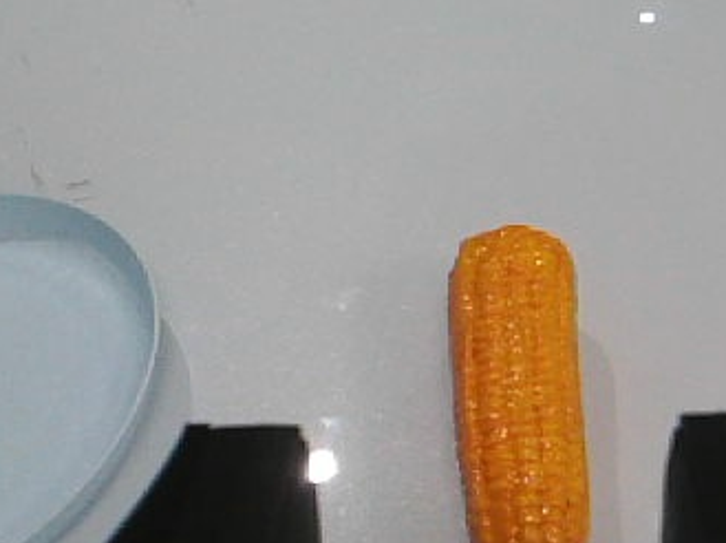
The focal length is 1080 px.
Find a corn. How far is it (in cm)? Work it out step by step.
Position in the image: (513, 274)
Opposite edges: (458, 427), (581, 419)
Span in pixels = √((581 − 458)² + (427 − 419)²) = 123 px
Actual span ≈ 3.9 cm
Depth = focal length × actual span / span in pixels = 1080 × 3.9 / 123 = 34.2 cm
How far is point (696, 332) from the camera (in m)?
0.404
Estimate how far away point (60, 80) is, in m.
0.543
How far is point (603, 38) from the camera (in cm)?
53.1
